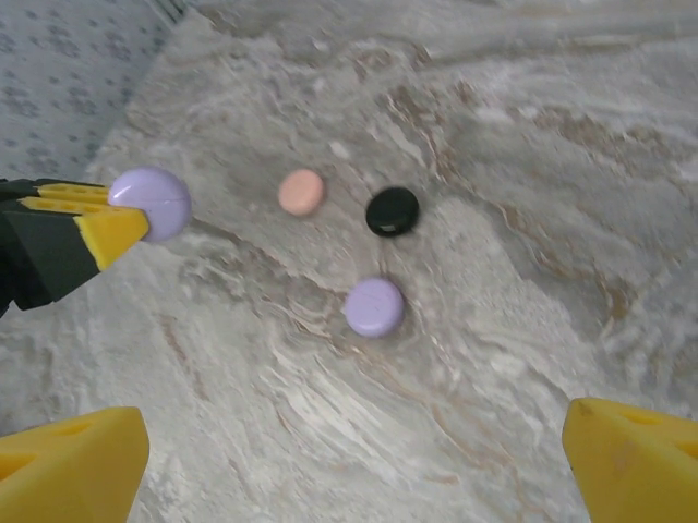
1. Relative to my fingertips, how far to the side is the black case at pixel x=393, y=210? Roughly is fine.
3 centimetres right
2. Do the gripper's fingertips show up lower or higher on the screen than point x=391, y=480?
higher
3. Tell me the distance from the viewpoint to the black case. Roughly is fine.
37 centimetres
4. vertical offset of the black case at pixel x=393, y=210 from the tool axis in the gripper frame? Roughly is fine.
5 centimetres down
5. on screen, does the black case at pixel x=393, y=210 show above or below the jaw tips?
above
